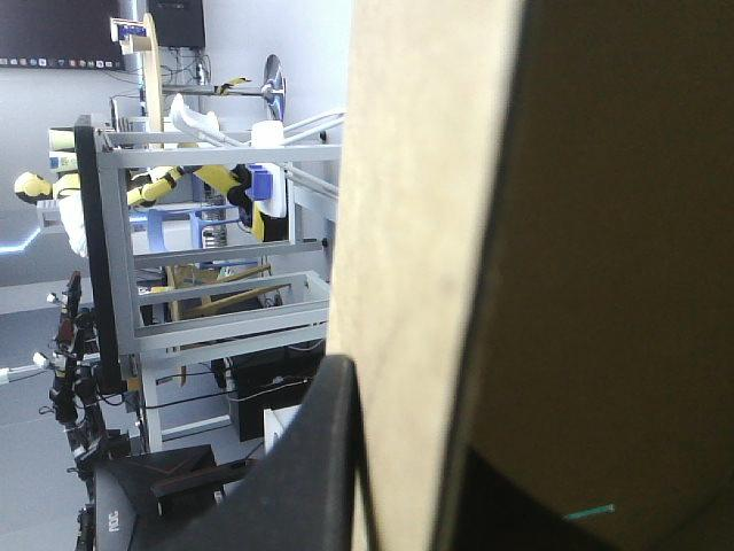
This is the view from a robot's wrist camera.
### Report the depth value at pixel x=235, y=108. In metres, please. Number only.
4.4

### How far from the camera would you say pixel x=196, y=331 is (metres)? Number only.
2.4

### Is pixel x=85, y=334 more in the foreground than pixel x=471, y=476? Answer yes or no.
no

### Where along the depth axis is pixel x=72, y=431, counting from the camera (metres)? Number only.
2.9

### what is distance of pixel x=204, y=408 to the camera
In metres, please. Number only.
3.2

